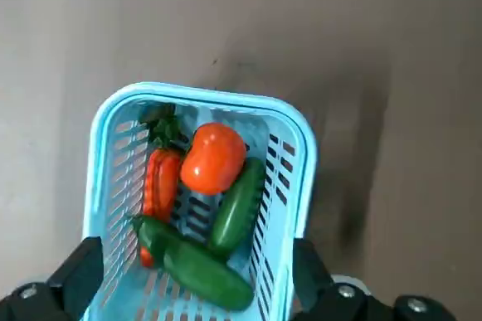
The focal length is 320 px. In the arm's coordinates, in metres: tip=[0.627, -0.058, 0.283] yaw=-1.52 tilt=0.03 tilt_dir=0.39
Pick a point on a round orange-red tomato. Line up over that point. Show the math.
Round orange-red tomato: pixel (212, 159)
Spot straight below the gripper: (212, 160)
Gap right in the picture ≈ 0.001 m
Gap up in the picture ≈ 0.001 m
Picture right, in the arm's axes = (cos(yaw), sin(yaw)) = (cos(-1.52), sin(-1.52)) = (0.051, -0.999)
Picture up, in the arm's axes = (-sin(yaw), cos(yaw)) = (0.999, 0.051)
Move = gap right × picture right + gap up × picture up = 0.001 × (0.051, -0.999) + 0.001 × (0.999, 0.051) = (0.001, -0.001) m
Goal = tip + move = (0.627, -0.058) + (0.001, -0.001) = (0.628, -0.059) m
Distance to move = √(0.001² + (-0.001)²) = 0.001 m
Lined up already (within 0.02 m)? 0.001 < 0.02, so yes
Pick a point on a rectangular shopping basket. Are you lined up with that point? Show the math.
Rectangular shopping basket: pixel (199, 94)
Spot straight below the gripper: (212, 160)
Gap right in the picture ≈ -0.008 m
Gap up in the picture ≈ 0.073 m
Picture right, in the arm's axes = (cos(yaw), sin(yaw)) = (cos(-1.52), sin(-1.52)) = (0.051, -0.999)
Picture up, in the arm's axes = (-sin(yaw), cos(yaw)) = (0.999, 0.051)
Move = gap right × picture right + gap up × picture up = -0.008 × (0.051, -0.999) + 0.073 × (0.999, 0.051) = (0.073, 0.012) m
Goal = tip + move = (0.627, -0.058) + (0.073, 0.012) = (0.700, -0.046) m
Distance to move = √(0.073² + 0.012²) = 0.074 m
Lined up (within 0.02 m)? 0.074 ≥ 0.02, so no
